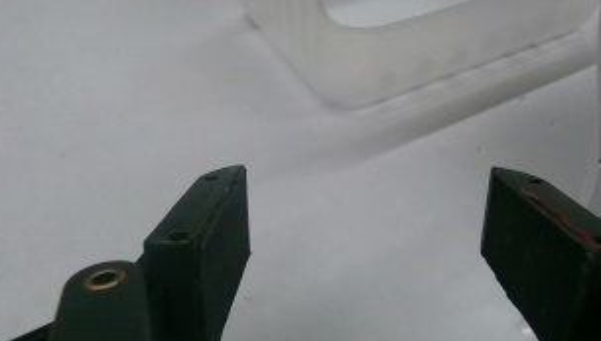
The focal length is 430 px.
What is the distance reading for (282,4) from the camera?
218 mm

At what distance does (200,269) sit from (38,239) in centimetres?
13.8

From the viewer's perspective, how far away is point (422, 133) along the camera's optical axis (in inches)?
8.59

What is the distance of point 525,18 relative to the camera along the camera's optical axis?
239 mm

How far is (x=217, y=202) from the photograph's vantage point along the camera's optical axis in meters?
0.083

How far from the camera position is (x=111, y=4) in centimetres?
29.5

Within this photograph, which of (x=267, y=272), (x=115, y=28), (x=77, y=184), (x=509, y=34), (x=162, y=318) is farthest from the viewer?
(x=115, y=28)

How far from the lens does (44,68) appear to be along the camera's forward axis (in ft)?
0.818

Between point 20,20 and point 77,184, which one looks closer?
point 77,184

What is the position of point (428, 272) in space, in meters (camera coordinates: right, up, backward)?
(0.050, -0.040, -0.165)

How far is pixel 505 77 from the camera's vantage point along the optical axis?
25.1 centimetres

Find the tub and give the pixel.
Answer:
(420, 16)

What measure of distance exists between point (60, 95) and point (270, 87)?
11.1cm

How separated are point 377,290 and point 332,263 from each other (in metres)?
0.020

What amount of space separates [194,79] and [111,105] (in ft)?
0.148

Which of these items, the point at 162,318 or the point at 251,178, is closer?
the point at 162,318

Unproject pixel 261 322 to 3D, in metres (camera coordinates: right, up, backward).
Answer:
(-0.014, -0.054, -0.152)

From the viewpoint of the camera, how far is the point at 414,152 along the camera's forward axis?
0.685 ft
